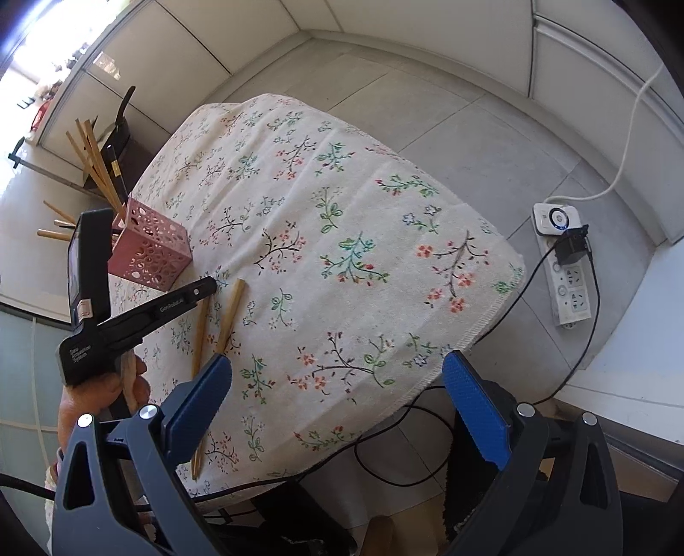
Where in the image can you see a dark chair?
[124,124]

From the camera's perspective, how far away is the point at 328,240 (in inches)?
8.72

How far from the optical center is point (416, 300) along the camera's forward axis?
178 millimetres

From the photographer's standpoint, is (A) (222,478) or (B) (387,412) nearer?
(B) (387,412)

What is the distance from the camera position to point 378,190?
211mm

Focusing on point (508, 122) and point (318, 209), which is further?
point (508, 122)

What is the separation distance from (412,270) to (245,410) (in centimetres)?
18.8

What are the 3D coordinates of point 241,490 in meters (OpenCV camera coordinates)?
(-0.099, 0.213, 0.195)

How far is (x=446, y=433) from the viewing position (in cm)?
36.5

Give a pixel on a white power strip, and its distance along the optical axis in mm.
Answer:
[564, 273], 316 mm

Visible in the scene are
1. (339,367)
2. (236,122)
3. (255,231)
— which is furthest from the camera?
(236,122)

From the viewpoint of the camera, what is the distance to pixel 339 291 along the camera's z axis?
8.00 inches

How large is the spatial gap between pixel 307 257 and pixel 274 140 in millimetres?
175

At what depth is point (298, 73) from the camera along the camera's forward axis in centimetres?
80.6

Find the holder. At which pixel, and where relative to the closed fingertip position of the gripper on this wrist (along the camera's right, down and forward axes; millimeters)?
(149, 252), offset (-217, -71, 116)

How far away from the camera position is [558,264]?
1.061ft

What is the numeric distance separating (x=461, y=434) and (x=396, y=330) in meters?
0.304

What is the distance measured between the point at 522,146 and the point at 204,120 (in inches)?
26.19

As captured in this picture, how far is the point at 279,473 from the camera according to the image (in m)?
0.189

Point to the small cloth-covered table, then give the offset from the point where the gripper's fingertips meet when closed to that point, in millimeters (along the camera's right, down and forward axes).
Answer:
(342, 213), offset (2, -96, 93)

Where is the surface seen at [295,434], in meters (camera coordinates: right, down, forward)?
(-0.034, 0.121, 0.184)
